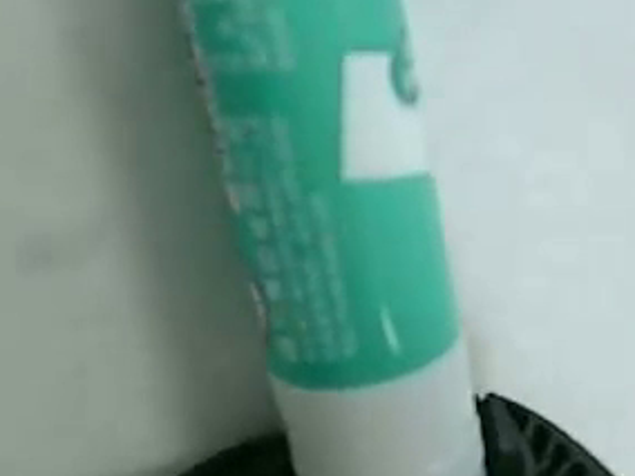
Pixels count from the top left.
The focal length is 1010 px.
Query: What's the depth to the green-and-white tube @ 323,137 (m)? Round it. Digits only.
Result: 0.11
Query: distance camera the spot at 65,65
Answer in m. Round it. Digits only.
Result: 0.13
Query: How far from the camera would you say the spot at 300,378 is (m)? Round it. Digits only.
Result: 0.12
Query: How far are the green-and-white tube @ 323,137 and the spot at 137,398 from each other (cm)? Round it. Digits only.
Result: 5
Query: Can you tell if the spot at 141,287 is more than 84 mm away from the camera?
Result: Yes.
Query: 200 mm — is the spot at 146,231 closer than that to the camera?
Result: Yes.
